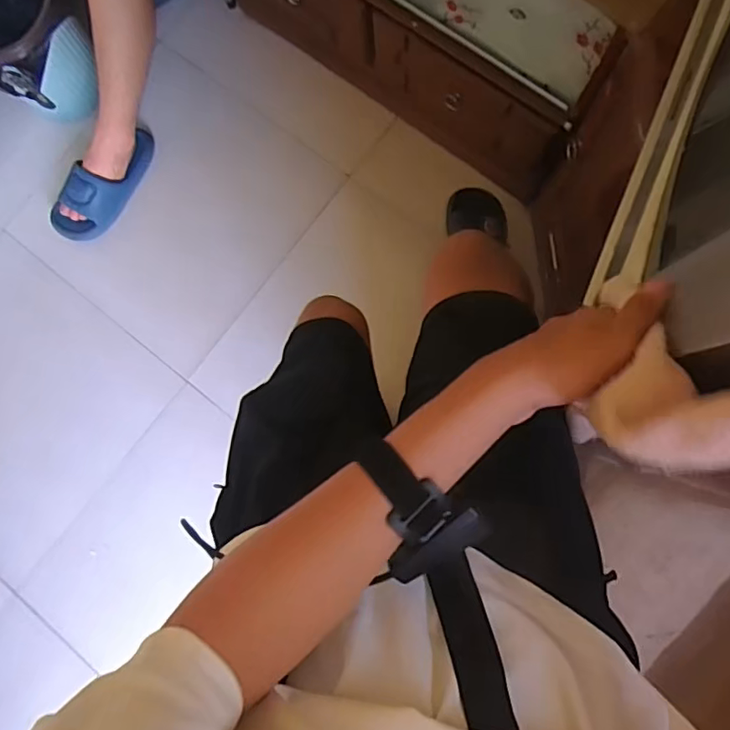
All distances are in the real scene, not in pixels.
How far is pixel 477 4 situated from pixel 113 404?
4.175 ft

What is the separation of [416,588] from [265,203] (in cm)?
161.9

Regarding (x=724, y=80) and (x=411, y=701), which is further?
(x=724, y=80)

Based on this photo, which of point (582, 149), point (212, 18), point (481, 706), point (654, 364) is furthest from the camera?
point (212, 18)

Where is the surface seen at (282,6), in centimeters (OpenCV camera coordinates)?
(-18.0, -77.4, 120.9)

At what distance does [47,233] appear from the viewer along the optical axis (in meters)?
1.370

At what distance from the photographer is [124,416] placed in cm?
154.1

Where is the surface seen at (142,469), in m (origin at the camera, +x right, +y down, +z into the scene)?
(-0.522, 0.245, 1.308)

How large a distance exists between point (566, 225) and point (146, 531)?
111.2cm

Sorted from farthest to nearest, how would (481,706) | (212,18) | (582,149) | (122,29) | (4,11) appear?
(212,18) > (4,11) > (122,29) > (582,149) > (481,706)

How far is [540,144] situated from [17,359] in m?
1.399

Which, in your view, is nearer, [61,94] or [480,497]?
[480,497]

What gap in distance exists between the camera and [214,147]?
1586 mm

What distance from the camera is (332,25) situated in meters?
1.156

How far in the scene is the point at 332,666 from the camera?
0.355 metres

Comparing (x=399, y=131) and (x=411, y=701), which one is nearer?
(x=411, y=701)

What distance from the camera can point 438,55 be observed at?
1.020 meters

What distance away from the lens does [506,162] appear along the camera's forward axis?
119.4cm

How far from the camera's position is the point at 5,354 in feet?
4.936

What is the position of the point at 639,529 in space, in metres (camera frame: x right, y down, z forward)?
(0.271, 0.162, 0.565)

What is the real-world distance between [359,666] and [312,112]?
1.666 metres

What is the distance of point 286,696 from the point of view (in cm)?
33.9

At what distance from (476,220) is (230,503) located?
0.765m
